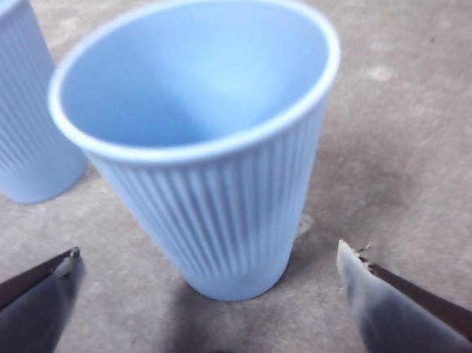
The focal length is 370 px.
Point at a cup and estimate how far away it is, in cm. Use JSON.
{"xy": [190, 99], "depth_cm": 15.7}
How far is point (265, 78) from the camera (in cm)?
14.1
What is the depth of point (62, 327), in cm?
11.4
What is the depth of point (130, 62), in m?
0.135
